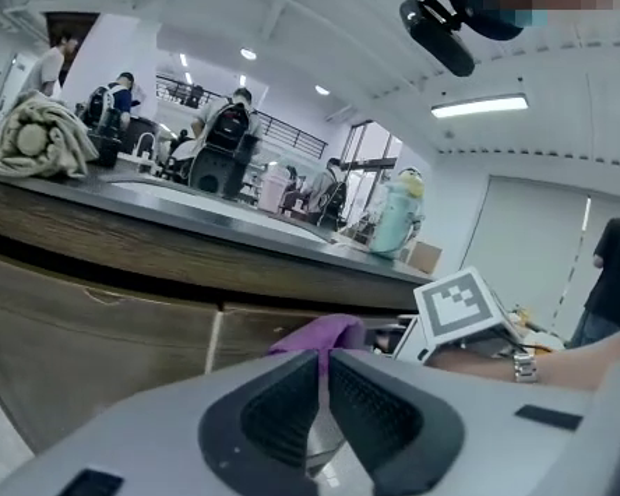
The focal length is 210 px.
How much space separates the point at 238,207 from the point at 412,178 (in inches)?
16.74

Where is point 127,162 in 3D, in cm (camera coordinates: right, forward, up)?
(-198.8, 179.9, 92.2)

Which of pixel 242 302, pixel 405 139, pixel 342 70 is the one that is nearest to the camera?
pixel 242 302

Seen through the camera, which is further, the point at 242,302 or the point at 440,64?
the point at 440,64

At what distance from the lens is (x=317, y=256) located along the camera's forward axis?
24.2 cm

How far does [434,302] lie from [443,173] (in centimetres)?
465.9

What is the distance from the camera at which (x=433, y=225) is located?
378.4 centimetres

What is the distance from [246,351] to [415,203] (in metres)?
0.420

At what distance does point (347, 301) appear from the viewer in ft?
0.952

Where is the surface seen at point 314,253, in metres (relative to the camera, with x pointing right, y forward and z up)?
(0.006, 0.240, -0.006)

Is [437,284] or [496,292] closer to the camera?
[437,284]

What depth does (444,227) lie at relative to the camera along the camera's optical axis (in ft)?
11.758

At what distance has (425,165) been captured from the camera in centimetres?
407.8

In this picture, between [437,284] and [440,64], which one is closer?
[437,284]

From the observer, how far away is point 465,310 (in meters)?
0.145

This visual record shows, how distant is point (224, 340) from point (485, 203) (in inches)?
173.07

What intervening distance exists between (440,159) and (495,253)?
219.5cm

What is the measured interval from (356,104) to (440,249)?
2.923m

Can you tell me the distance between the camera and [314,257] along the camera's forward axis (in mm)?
242

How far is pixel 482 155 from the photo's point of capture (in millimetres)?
3013

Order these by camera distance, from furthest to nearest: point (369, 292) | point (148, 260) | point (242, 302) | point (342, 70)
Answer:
point (342, 70)
point (369, 292)
point (242, 302)
point (148, 260)

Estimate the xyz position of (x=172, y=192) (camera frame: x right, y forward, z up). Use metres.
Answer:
(-0.315, 0.427, 0.127)

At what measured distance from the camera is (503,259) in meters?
2.708
